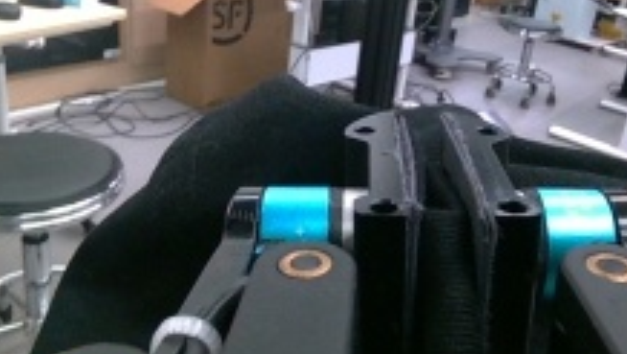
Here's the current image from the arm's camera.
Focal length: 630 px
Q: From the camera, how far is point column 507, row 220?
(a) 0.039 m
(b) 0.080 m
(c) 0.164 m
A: (b)
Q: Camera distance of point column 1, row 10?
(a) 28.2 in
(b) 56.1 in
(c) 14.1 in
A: (b)
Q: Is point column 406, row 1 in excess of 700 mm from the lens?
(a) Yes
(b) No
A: (a)
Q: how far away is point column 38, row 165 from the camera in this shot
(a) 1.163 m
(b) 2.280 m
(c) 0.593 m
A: (a)
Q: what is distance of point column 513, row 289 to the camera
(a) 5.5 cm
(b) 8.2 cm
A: (b)
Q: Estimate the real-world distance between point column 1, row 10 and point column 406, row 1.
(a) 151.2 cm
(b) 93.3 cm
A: (b)
